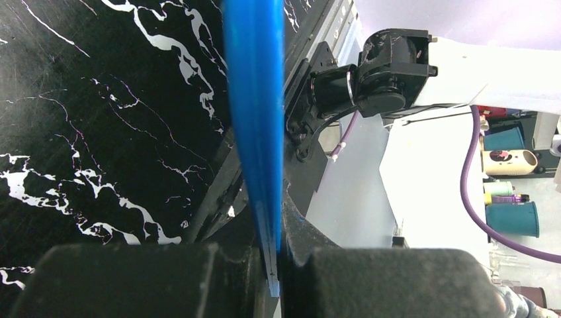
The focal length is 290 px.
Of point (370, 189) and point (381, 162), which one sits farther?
point (381, 162)

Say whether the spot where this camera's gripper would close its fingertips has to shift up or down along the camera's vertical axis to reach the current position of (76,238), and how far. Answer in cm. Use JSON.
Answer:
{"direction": "down", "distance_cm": 2.7}

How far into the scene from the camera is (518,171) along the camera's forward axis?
2.301 metres

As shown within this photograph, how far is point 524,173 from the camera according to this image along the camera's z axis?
2290mm

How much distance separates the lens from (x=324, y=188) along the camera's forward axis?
1.399 feet

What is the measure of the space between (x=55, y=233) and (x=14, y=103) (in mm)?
72

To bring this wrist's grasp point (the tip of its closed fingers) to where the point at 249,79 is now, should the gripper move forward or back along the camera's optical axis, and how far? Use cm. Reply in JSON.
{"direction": "back", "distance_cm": 10.4}

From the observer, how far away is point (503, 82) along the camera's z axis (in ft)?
0.973

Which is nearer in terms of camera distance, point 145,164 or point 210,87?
point 145,164

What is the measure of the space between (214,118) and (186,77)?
0.042m

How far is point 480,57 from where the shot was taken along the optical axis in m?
0.303

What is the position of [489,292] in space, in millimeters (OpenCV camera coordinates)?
(24, 15, 31)

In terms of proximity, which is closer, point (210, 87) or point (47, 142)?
point (47, 142)

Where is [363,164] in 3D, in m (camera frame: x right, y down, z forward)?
(0.176, 0.006, 0.571)

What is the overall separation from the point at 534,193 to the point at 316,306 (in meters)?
3.022

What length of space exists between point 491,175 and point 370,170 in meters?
2.453

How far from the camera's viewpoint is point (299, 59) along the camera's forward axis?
0.406 m

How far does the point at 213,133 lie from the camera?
10.21 inches

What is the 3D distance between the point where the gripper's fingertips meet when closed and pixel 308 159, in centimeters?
24.1

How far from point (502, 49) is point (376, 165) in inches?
13.91

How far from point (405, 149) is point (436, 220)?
21.8 cm

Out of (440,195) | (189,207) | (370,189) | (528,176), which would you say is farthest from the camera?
(528,176)

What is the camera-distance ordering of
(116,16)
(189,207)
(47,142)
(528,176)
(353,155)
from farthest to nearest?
(528,176), (353,155), (189,207), (116,16), (47,142)

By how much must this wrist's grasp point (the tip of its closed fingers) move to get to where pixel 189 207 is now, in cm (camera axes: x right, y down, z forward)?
(-6.7, 1.9, 8.3)

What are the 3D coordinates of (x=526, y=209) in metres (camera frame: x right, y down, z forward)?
(1.826, 0.347, 2.047)

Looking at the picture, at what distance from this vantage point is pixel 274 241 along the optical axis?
7.7cm

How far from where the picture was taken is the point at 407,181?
0.830 meters
